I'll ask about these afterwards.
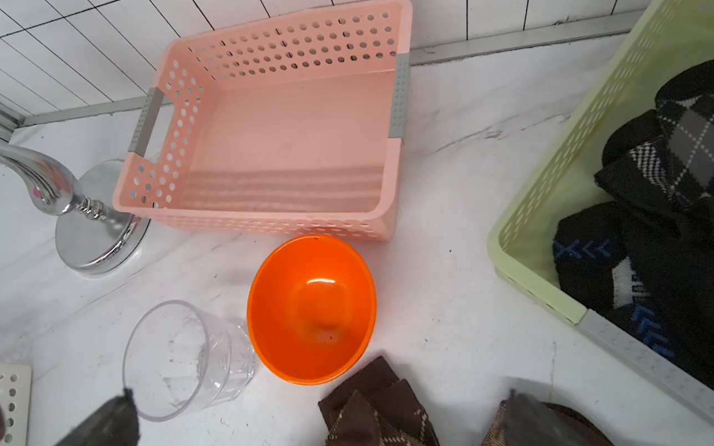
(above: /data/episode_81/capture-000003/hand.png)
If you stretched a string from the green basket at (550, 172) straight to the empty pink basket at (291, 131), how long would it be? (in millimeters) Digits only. 272
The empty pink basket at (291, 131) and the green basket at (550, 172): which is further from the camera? empty pink basket
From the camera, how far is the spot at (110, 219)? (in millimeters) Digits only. 445
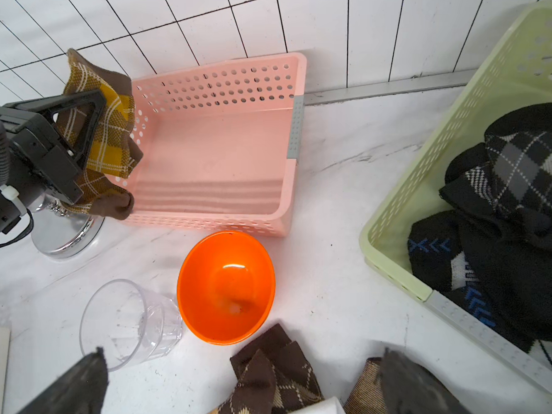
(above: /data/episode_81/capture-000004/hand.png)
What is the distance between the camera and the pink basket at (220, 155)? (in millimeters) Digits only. 426
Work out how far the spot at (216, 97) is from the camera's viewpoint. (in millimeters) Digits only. 425
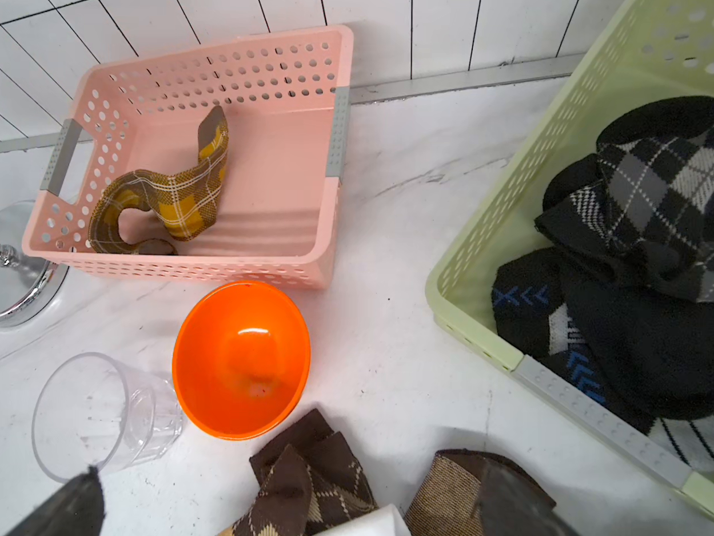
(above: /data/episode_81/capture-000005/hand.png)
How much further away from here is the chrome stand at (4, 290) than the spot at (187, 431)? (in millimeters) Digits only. 54
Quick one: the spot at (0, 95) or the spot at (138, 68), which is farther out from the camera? spot at (0, 95)
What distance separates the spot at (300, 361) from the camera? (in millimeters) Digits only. 282
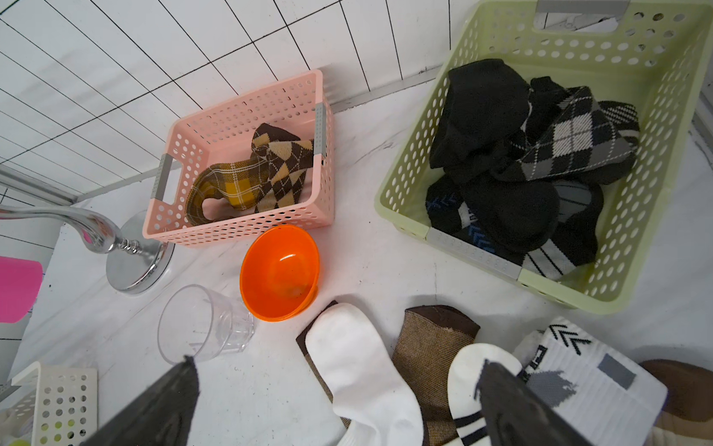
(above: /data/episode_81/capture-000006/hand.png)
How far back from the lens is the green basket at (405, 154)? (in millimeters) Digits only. 325
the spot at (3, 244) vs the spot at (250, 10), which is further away spot at (3, 244)
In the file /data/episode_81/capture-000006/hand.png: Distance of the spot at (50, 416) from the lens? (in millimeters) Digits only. 368
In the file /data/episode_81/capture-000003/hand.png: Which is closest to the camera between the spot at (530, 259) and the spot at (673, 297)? spot at (673, 297)
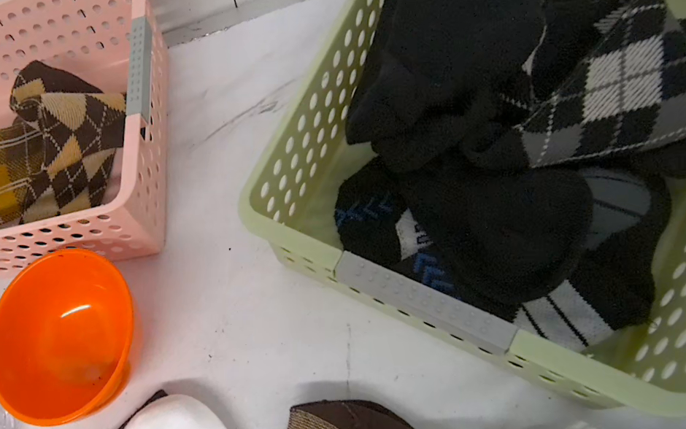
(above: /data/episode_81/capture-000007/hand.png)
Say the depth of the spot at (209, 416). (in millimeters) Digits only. 287
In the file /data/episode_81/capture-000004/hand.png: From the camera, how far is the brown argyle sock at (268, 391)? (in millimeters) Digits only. 254
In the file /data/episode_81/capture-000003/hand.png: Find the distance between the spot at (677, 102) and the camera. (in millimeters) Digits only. 302
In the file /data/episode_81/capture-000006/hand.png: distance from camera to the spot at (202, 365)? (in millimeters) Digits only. 399
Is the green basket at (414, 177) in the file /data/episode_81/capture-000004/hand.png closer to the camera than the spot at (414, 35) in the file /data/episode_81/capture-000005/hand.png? Yes
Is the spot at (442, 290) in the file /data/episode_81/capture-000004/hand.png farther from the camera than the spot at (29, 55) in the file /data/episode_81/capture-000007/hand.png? No
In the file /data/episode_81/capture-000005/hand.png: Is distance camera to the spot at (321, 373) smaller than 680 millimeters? Yes
